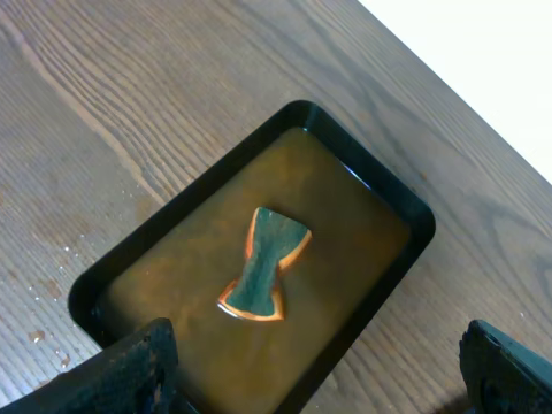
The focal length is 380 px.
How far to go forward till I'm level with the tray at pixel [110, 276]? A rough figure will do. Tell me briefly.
The axial distance from the jaws to the tray at pixel [110, 276] is 7 in.
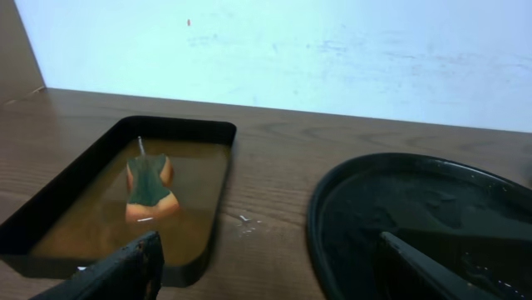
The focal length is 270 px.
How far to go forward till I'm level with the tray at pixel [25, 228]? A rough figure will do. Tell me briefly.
The axial distance from the jaws to the tray at pixel [25, 228] is 5 in.
